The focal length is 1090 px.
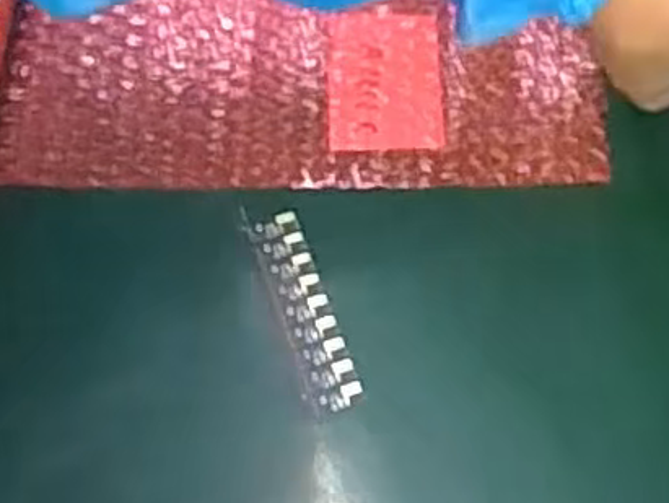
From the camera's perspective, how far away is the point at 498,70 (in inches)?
19.09

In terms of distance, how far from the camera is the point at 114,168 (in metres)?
0.469

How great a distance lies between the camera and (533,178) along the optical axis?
46.4 cm

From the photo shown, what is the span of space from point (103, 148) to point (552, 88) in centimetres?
19.7

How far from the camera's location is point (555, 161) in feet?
1.526

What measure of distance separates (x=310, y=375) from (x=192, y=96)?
141 millimetres

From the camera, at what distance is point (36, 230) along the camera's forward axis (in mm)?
464

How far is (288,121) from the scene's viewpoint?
477 mm

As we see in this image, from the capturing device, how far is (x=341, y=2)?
15.90 inches

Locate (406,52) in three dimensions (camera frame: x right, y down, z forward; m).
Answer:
(0.032, -0.088, 0.489)

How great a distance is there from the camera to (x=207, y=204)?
18.42 inches

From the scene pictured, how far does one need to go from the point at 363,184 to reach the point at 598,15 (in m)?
0.123

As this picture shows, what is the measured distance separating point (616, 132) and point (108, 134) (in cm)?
21.8

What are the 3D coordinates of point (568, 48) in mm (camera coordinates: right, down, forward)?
(103, -89, 485)

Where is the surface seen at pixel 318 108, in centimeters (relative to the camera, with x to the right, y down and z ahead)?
(-0.7, -6.2, 47.8)

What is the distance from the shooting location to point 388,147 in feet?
1.547

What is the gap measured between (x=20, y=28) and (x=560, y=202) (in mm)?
252

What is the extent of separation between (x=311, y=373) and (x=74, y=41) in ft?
0.622
